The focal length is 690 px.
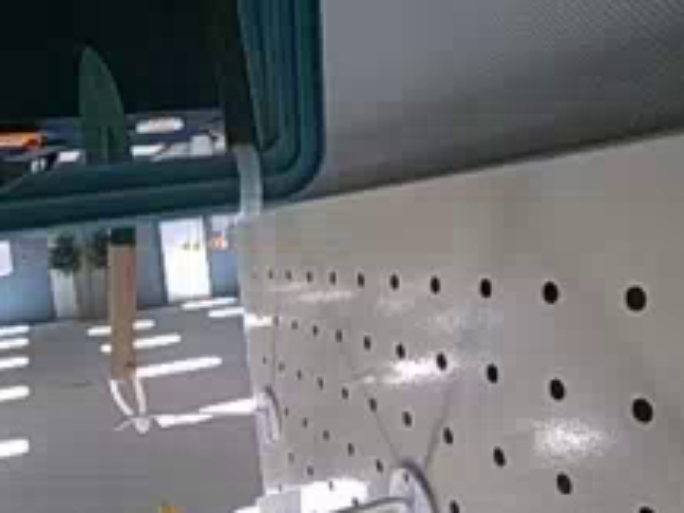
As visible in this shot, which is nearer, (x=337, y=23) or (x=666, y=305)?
(x=666, y=305)

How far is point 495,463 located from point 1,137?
1.428 metres

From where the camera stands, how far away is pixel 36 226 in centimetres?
11.6

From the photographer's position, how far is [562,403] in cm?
21.3

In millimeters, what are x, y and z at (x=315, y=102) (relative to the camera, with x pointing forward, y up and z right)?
(122, 27, -5)

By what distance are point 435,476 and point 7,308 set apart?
611.0cm

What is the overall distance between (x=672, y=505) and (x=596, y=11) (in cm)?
14.0

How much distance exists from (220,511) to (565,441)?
12.446 feet

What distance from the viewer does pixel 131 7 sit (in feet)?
4.848

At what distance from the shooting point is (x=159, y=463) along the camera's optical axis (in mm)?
4111

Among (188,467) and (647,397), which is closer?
(647,397)

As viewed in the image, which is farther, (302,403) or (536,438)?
(302,403)

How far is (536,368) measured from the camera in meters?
0.221

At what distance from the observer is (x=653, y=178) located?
0.179 meters

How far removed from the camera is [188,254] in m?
6.003

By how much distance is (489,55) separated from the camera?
267mm

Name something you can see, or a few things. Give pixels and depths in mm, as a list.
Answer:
- handle (125, 308): 431 mm

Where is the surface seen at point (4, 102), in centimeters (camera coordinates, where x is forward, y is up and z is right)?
(135.1, 32.5, -70.3)
